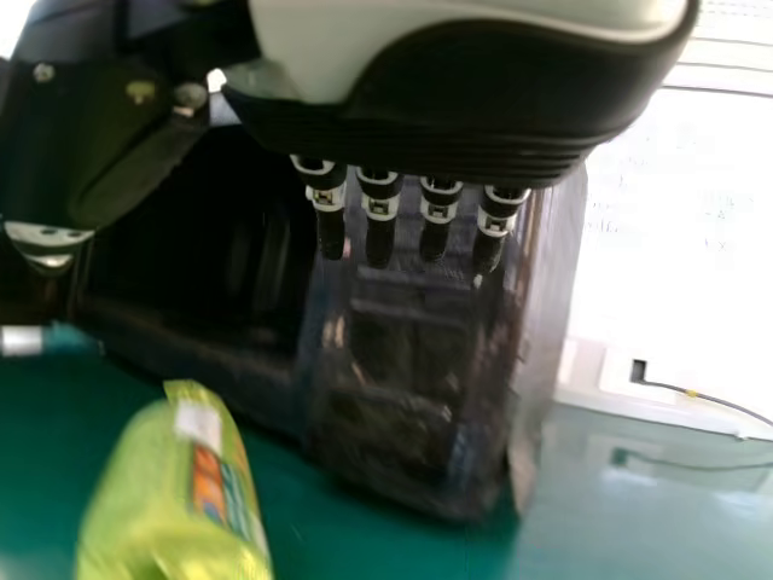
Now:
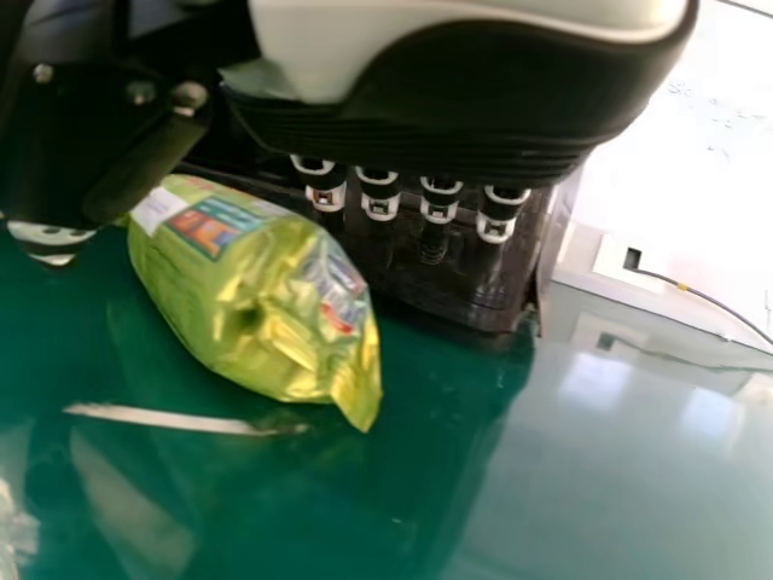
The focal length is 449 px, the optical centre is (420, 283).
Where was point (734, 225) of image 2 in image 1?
[739, 320]
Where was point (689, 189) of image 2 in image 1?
[687, 291]
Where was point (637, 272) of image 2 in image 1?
[644, 384]
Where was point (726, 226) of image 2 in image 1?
[730, 323]
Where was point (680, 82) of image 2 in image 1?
[666, 184]
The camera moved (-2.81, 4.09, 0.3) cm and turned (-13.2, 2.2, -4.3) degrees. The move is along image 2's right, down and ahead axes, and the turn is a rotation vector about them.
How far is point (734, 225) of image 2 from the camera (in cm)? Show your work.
Match in image 1: (739, 320)
Lens distortion: too large to triangulate
Depth by eye ≈ 55.8 cm
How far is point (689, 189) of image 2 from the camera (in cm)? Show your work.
Match in image 1: (687, 291)
Lens distortion: too large to triangulate
Depth by eye ≈ 57.6 cm
